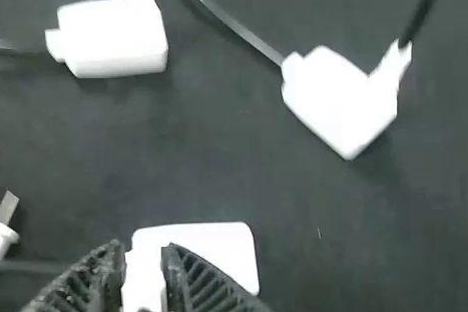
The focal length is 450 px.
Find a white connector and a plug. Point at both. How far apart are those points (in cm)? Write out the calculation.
White connector: pixel (106, 37), depth ≈ 22.0 cm
Plug: pixel (347, 104), depth ≈ 21.4 cm
Gap in the image plane ≈ 11.9 cm
Depth gap = 22.0 − 21.4 = 0.6 cm
Straight-line distance = √(gap in the image plane² + depth gap²) = √(11.9² + 0.6²) = 11.9 cm
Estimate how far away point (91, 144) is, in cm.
21.8
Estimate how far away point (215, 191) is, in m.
0.213
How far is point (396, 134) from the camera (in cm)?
23.0
